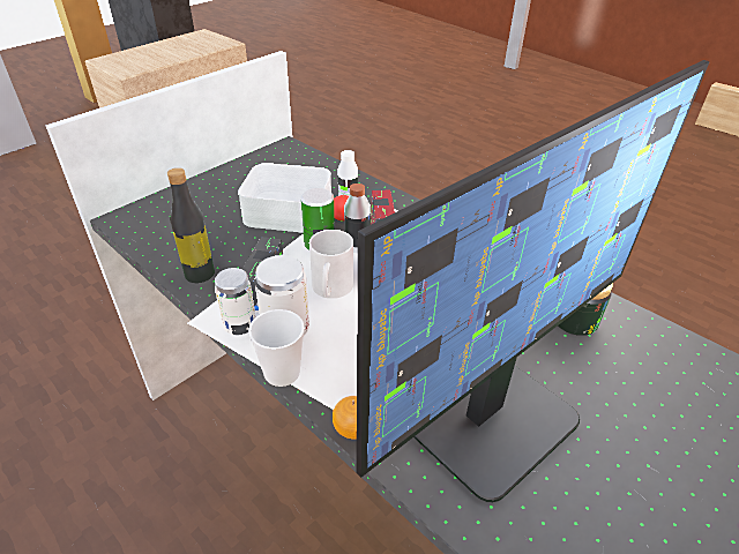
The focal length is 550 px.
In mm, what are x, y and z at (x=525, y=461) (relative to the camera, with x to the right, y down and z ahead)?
(216, 256, 779)

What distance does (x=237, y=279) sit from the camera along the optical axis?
0.904 metres

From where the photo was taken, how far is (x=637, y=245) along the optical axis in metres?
2.299

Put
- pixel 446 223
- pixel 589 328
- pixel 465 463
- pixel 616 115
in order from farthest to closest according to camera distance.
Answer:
1. pixel 589 328
2. pixel 465 463
3. pixel 616 115
4. pixel 446 223

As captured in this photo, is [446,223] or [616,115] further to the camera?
[616,115]

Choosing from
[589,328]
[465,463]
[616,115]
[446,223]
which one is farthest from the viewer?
[589,328]

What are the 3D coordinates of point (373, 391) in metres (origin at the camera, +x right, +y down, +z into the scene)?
(0.003, 0.109, 0.521)

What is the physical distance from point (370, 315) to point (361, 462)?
21.4 centimetres

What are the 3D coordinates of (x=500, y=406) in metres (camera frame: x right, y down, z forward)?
(0.196, 0.195, 0.840)

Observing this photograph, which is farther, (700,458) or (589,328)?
(589,328)

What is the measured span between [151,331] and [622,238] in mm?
1229

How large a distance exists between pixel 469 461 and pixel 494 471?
36 mm

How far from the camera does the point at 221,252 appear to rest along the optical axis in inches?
45.06

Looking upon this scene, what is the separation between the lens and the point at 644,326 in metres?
1.004

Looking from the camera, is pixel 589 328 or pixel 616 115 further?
pixel 589 328

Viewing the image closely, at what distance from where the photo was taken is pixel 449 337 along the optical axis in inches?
22.55

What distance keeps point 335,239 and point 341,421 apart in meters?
0.387

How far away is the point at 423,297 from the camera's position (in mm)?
493

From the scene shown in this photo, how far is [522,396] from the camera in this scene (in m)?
0.865

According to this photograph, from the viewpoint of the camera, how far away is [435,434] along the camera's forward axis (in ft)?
2.649

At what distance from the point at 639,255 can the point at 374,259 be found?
211.8cm

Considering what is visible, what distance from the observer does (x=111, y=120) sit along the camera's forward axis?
1.160 metres

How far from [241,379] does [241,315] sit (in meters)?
0.854
